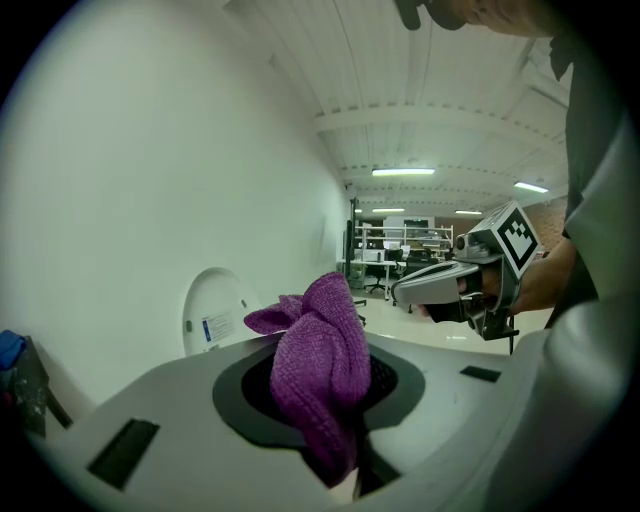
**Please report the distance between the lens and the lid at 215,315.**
48.5 cm or so.

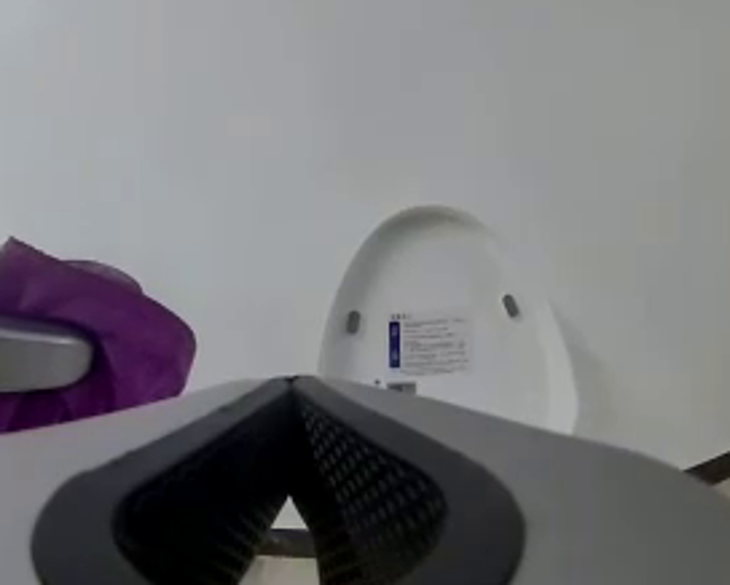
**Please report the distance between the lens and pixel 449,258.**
68.7 cm or so.

